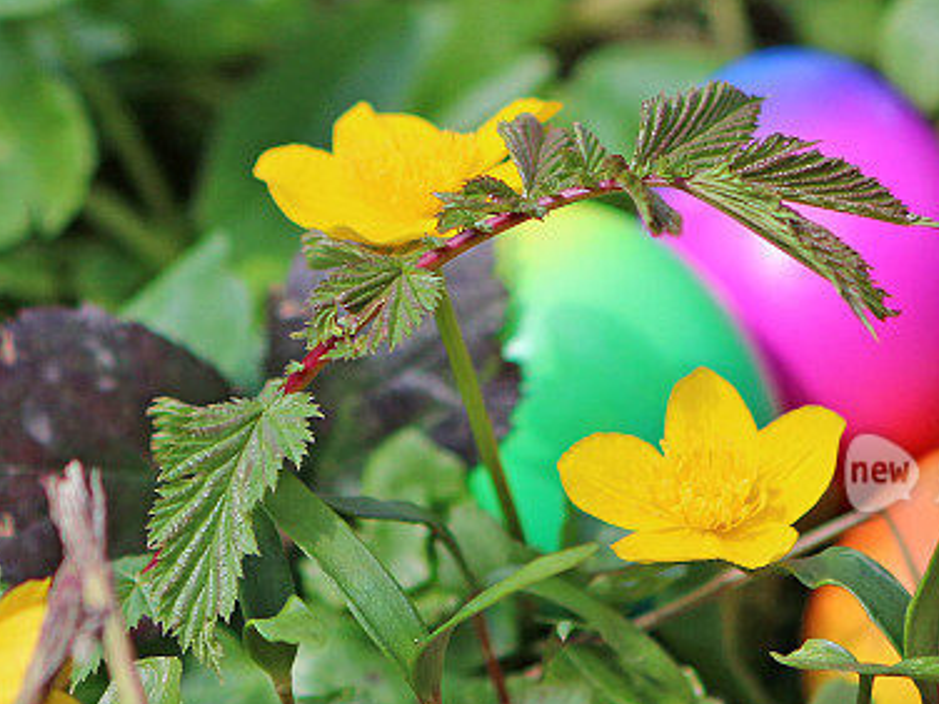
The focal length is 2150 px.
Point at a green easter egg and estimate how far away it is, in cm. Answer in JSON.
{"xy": [600, 348], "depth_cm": 30.6}
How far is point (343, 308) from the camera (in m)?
0.231
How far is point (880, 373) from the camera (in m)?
0.322
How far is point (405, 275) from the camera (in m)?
0.232
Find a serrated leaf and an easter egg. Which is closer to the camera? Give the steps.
Serrated leaf: pixel (33, 435), depth: about 27.5 cm
Easter egg: pixel (912, 263), depth: about 32.5 cm
Compare the depths: 27.5 < 32.5
Answer: serrated leaf
